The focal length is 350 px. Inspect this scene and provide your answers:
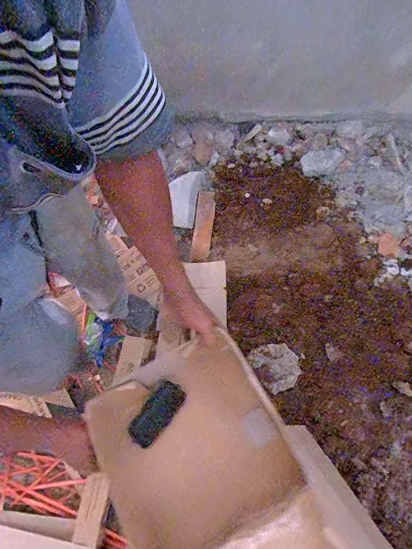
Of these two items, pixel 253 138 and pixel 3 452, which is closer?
pixel 3 452

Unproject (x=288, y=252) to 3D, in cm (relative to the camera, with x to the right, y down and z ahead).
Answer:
(28.6, -7.4, 119.3)

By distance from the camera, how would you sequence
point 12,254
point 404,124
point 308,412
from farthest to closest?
point 404,124
point 308,412
point 12,254

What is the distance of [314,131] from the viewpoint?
122.9cm

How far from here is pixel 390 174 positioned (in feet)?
4.00

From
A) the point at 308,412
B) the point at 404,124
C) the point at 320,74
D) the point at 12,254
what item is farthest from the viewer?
the point at 404,124

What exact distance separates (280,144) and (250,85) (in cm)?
22.8

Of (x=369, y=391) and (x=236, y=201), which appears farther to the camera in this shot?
(x=236, y=201)

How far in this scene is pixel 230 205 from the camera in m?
1.21

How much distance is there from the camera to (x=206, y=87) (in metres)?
1.23

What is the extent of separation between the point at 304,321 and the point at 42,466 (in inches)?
34.08

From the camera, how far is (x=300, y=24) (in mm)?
900

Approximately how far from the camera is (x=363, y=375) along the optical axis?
978 millimetres

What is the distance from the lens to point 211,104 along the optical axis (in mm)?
1258

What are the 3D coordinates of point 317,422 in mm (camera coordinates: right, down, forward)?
(298, 399, 930)

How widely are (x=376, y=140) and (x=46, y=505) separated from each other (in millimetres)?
1525

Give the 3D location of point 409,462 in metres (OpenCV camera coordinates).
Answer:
(0.525, 0.485, 0.894)

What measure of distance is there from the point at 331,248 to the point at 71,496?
1.11 metres

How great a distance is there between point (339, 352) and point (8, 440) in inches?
38.88

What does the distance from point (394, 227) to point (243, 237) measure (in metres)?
0.53

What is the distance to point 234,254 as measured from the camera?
119.2 cm

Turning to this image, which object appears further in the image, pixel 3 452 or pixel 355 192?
pixel 355 192

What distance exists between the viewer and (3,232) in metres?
0.50
